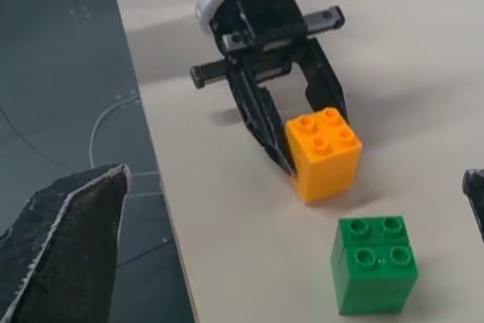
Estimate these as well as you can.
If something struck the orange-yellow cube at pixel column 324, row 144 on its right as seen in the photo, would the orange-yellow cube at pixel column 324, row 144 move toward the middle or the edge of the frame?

the middle

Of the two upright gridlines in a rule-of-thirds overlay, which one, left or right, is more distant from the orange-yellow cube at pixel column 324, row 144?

left

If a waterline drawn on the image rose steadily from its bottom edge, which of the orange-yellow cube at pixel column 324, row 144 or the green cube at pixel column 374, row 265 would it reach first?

the green cube

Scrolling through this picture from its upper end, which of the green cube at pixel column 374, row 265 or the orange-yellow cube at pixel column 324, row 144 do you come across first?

the orange-yellow cube

